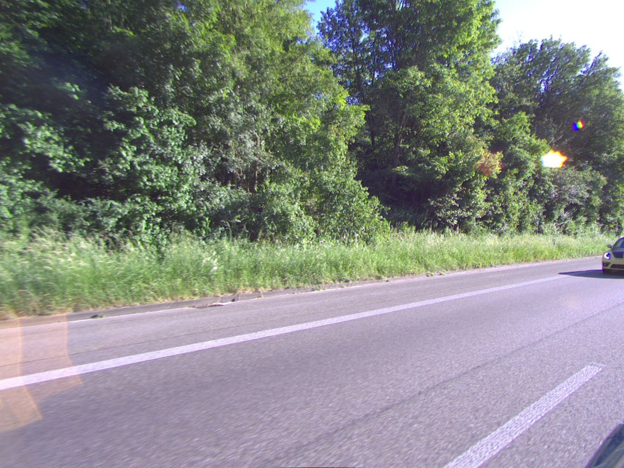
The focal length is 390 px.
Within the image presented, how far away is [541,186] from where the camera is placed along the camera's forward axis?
2913 centimetres

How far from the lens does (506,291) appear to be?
9.64 m

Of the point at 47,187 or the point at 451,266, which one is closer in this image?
the point at 47,187

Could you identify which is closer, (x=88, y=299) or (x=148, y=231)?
(x=88, y=299)

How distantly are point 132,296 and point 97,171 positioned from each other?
4.54 m

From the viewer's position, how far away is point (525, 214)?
28.2 meters

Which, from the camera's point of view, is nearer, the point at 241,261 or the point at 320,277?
the point at 241,261

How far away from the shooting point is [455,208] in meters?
21.2

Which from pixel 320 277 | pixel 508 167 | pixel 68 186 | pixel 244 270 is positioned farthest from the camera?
pixel 508 167

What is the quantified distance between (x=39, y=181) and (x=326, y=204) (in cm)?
940

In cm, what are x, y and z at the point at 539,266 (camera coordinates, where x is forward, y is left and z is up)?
(1656, -985, -135)

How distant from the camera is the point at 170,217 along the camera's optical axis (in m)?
11.9

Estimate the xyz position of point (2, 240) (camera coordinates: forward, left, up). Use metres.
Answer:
(8.84, 6.93, -0.15)

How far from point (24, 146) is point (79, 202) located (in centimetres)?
270

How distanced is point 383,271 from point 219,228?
5.48 m

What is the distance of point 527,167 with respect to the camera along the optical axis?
27.3 meters

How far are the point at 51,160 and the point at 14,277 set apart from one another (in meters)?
5.57

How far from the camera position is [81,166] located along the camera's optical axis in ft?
33.6

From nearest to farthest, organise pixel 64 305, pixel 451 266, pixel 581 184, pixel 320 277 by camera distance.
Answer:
pixel 64 305, pixel 320 277, pixel 451 266, pixel 581 184

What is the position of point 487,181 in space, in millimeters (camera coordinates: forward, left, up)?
(24341, -11190, 3201)

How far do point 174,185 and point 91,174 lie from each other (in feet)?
7.02

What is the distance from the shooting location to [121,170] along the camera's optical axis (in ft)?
35.0

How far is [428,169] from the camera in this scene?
73.1ft
